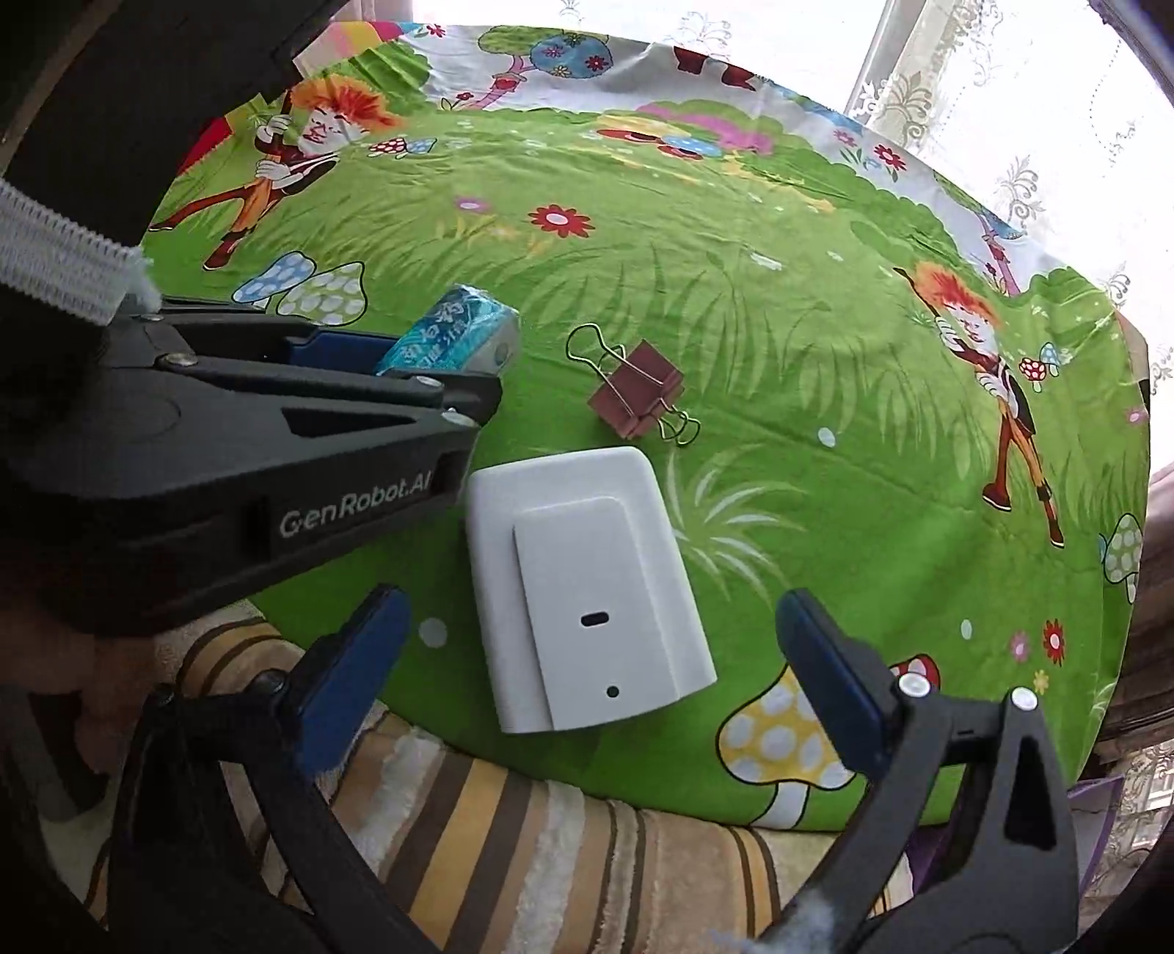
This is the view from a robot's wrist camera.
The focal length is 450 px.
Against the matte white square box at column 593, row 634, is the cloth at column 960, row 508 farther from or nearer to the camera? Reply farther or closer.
Farther.
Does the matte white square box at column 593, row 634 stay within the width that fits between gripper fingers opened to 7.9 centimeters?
Yes.
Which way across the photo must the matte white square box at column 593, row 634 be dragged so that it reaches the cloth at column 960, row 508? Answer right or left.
Right.
